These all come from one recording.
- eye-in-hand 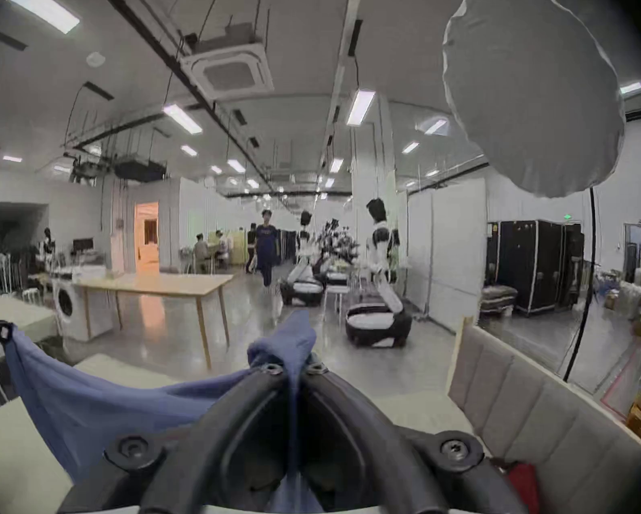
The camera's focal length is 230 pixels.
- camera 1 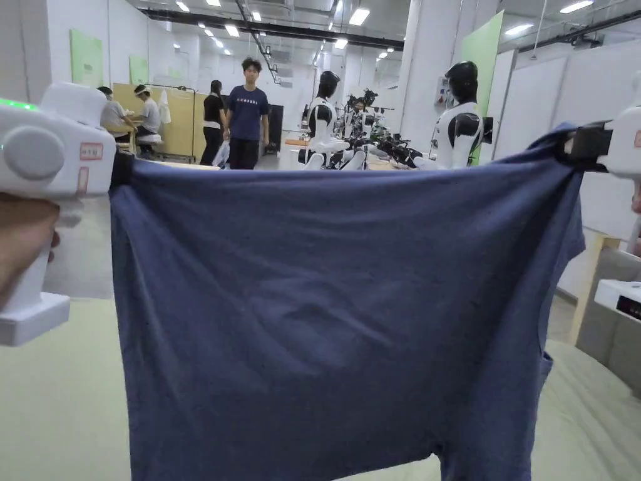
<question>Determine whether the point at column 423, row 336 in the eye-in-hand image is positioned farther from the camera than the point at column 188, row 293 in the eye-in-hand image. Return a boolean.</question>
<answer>true</answer>
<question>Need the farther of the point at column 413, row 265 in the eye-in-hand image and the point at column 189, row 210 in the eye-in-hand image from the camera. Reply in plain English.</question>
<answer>It would be the point at column 189, row 210 in the eye-in-hand image.</answer>
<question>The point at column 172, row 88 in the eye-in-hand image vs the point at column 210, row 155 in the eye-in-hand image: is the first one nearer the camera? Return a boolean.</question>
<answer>true</answer>
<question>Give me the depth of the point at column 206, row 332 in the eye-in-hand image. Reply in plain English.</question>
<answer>Roughly 2.57 metres from the viewpoint.</answer>
